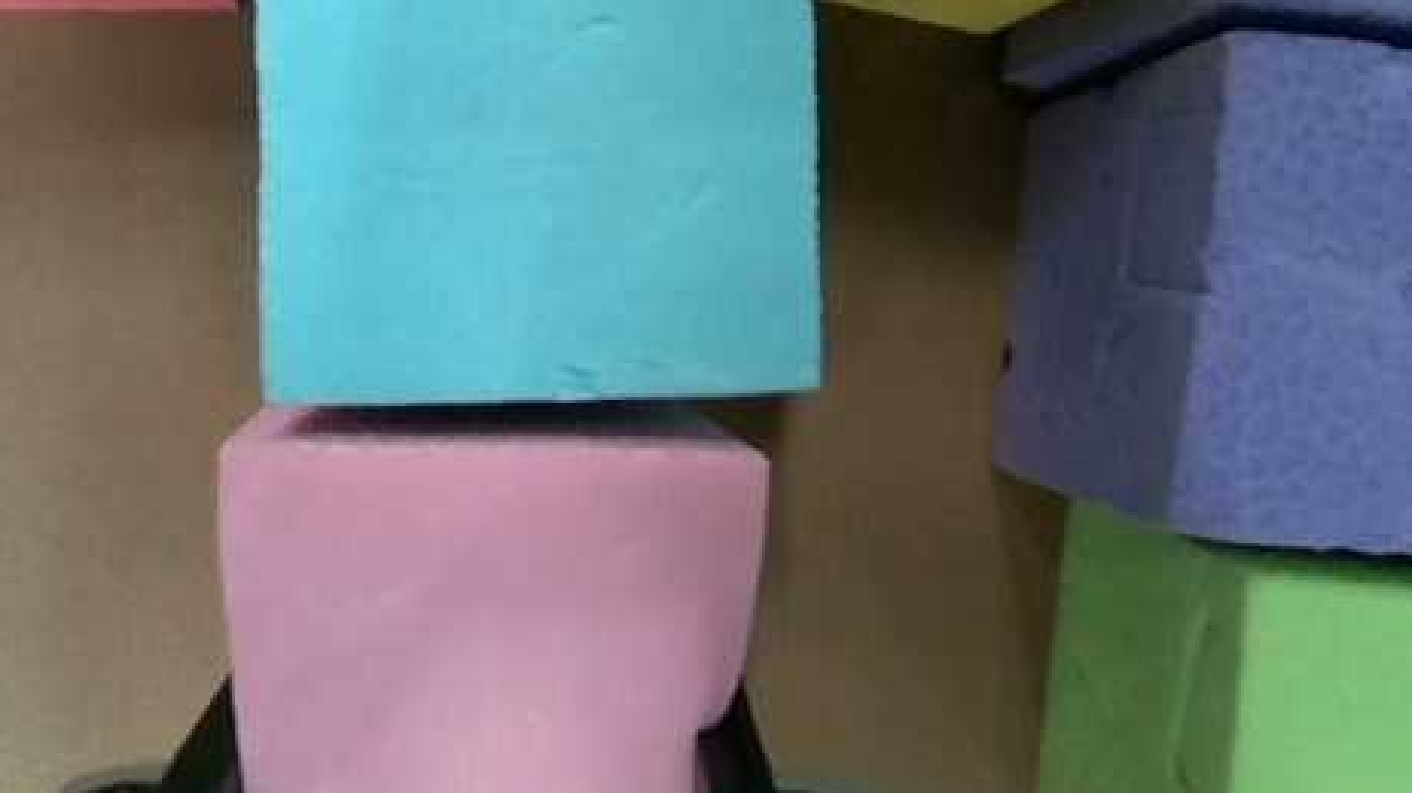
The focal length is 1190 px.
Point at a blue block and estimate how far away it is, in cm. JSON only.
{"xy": [538, 126], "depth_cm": 12.5}
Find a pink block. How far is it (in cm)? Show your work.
Pixel: (483, 703)
Edge pixels: (236, 715), (721, 715)
Size in the image = 721 - 236 = 485 px
Physical size ≈ 5.4 cm
Depth = focal length * physical size / size in the image = 1190 * 5.4 / 485 = 13.2 cm
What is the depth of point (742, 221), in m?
0.127
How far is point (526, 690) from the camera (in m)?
0.128
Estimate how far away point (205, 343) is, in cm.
18.2
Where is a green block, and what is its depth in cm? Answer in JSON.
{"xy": [1282, 776], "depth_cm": 13.6}
